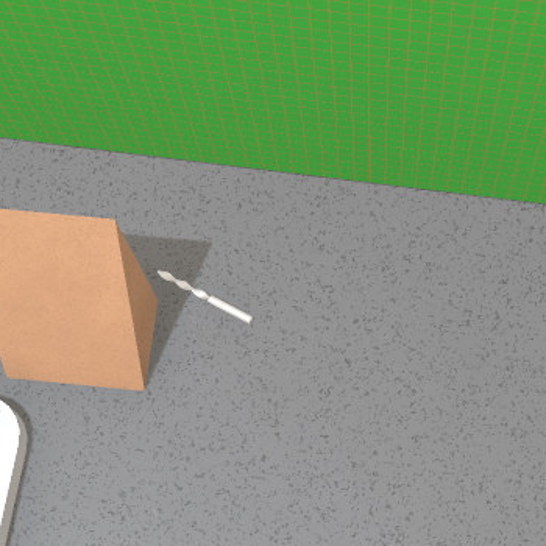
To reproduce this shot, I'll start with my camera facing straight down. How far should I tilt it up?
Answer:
19 degrees
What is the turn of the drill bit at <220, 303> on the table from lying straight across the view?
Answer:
30 degrees
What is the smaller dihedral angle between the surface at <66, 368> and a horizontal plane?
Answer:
67 degrees
